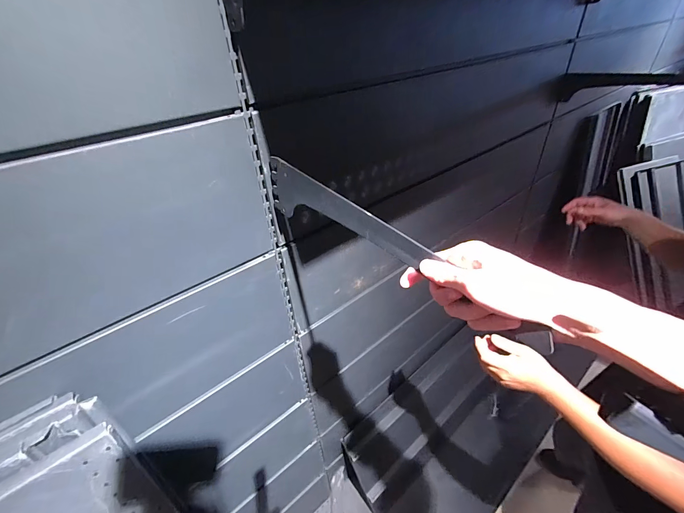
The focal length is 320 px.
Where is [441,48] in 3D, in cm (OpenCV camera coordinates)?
(37.7, -78.8, 121.8)

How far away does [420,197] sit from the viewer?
1.209m

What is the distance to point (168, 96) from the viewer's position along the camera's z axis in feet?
2.261

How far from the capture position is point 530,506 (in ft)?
4.902

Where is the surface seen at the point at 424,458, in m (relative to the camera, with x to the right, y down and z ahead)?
(0.348, 0.854, 1.359)

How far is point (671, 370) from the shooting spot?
0.226 meters

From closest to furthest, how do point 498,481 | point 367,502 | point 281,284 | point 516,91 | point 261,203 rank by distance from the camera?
1. point 261,203
2. point 281,284
3. point 516,91
4. point 367,502
5. point 498,481

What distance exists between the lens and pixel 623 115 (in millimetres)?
1715

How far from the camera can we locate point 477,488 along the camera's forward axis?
1.403 metres

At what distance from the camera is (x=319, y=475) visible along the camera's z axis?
46.06 inches

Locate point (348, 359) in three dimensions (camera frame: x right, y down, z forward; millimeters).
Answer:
(17, 303, 948)

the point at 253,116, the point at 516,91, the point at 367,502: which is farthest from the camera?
the point at 367,502

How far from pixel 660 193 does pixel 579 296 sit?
218.4cm

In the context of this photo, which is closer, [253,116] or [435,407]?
[253,116]

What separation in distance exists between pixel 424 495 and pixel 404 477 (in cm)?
10.0

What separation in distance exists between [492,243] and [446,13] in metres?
0.917

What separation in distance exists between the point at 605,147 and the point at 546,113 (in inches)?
32.22

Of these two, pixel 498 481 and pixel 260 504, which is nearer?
pixel 260 504

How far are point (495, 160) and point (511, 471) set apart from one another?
4.359 ft

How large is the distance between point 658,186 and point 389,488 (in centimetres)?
207.9

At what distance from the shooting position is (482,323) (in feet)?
0.955

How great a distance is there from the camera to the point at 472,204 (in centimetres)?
126.4
